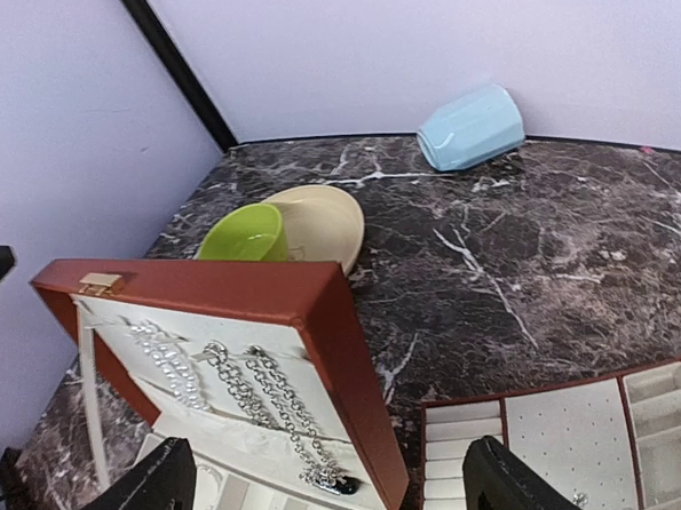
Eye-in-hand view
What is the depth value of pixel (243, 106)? Approx. 676 millimetres
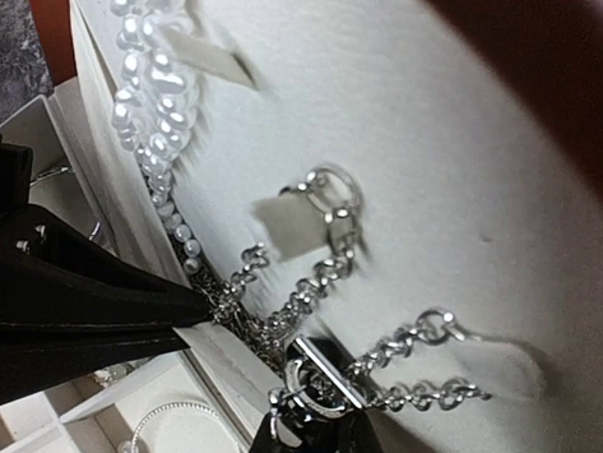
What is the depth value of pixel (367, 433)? Approx. 80 millimetres
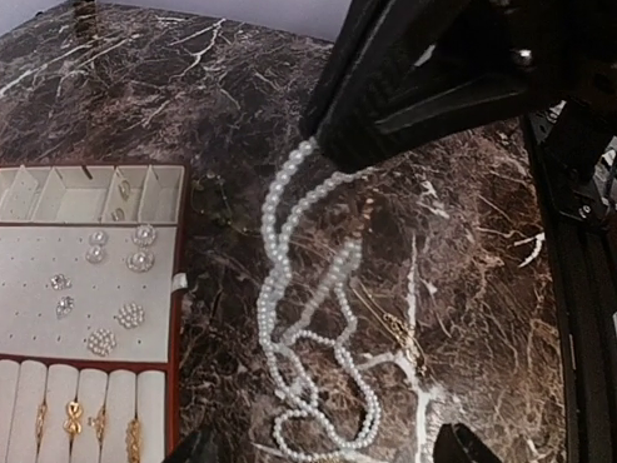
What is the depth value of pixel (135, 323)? Approx. 199 millimetres
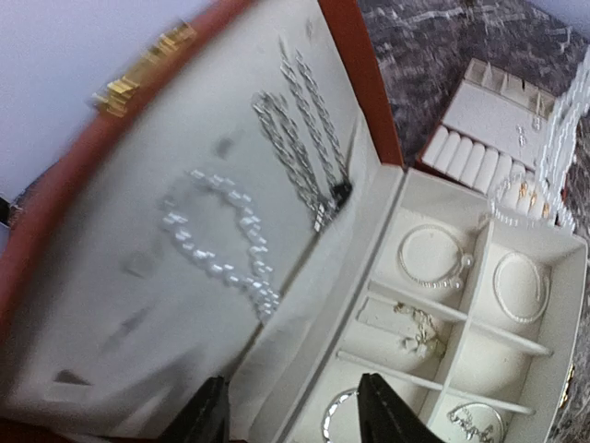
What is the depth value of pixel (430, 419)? Approx. 168 millimetres
